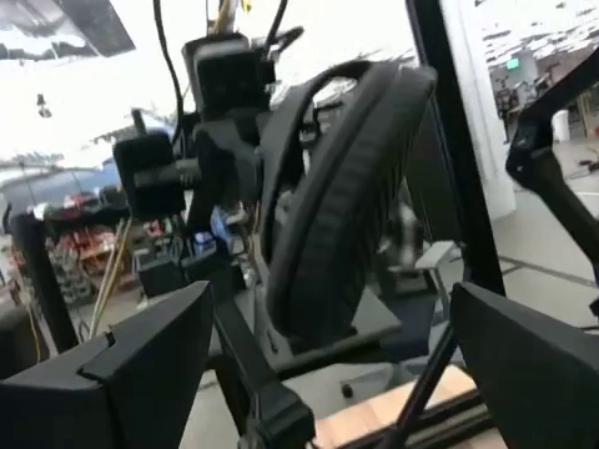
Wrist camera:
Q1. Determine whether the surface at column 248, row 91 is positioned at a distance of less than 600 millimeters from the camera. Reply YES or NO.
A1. YES

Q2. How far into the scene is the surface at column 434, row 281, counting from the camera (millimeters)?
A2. 1826

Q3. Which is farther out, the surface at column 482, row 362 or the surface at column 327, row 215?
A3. surface at column 327, row 215

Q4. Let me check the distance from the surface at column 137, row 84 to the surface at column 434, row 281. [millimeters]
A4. 3067

